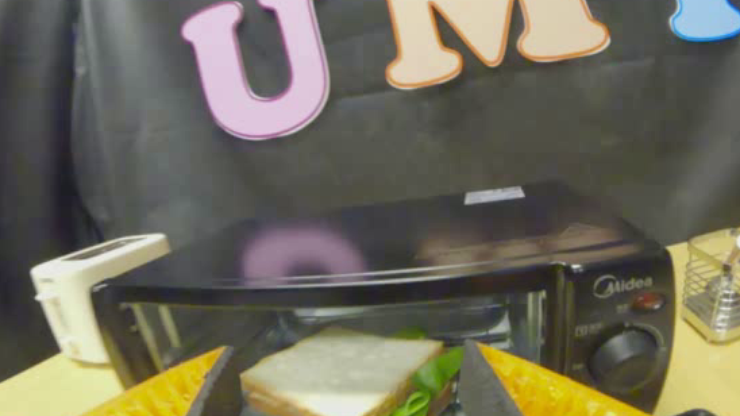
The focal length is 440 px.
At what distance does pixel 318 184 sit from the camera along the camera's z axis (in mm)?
742

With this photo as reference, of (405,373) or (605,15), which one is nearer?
(405,373)

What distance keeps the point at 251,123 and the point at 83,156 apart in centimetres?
44.6

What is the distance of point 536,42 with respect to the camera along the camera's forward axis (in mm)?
577

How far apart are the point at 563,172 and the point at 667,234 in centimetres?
22.2

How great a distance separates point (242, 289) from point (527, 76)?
0.56 metres

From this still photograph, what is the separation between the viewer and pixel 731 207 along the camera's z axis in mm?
554

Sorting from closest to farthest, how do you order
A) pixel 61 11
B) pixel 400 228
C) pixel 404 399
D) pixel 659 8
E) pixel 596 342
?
pixel 596 342, pixel 404 399, pixel 400 228, pixel 659 8, pixel 61 11

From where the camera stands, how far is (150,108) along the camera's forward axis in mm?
799

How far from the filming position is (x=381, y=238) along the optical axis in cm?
28.1

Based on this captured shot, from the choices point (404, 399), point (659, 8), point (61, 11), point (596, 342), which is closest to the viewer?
point (596, 342)

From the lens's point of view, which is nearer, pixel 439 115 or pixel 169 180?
pixel 439 115

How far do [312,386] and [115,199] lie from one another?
0.80 metres

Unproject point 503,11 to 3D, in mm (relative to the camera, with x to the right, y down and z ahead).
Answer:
(201, -330, 575)

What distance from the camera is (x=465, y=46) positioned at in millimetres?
609

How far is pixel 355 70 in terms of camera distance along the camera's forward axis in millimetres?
667

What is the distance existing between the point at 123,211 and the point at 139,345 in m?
0.72

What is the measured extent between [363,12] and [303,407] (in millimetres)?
633

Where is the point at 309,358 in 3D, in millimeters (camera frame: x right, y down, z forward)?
(-41, 123, 295)

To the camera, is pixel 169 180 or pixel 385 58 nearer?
pixel 385 58

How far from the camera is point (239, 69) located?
0.73m

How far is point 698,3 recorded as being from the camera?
0.48m

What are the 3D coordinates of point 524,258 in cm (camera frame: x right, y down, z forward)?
(7.1, 2.7, 19.4)
